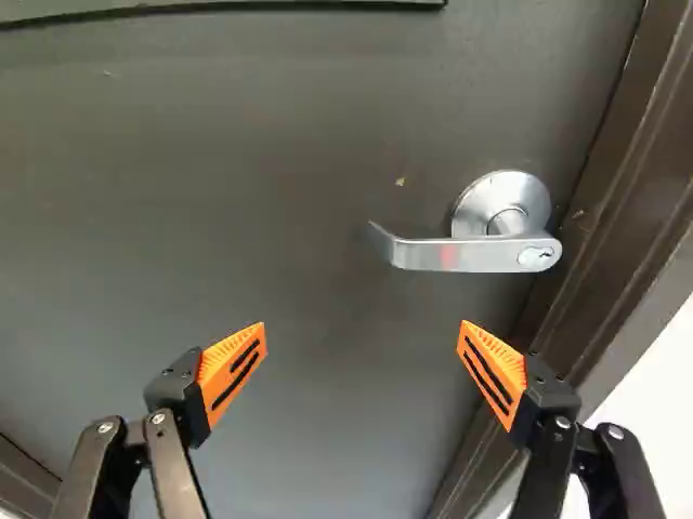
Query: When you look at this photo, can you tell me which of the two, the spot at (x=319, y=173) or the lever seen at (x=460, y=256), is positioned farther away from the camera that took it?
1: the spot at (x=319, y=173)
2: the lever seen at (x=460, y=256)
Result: 1
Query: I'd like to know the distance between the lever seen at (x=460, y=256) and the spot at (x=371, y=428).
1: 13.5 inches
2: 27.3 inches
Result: 1
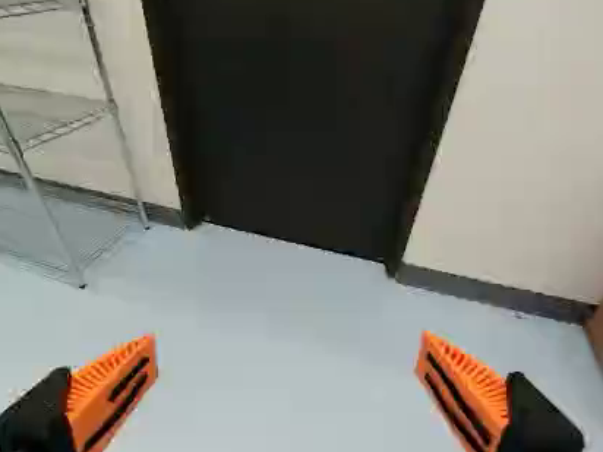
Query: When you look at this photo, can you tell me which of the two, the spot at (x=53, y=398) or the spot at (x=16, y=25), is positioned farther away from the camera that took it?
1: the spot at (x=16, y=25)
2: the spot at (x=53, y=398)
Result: 1
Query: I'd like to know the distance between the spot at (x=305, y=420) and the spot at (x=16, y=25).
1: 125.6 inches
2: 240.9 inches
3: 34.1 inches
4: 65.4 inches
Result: 4
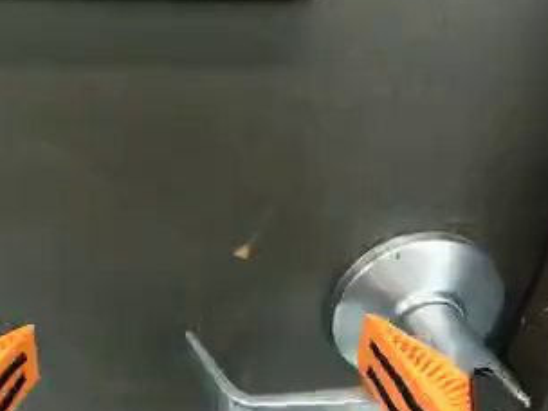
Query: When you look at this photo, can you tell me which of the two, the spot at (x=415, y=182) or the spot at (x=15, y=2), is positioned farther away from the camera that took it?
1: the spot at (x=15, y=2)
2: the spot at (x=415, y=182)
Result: 2
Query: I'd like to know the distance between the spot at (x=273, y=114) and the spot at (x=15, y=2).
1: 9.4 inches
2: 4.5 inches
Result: 2
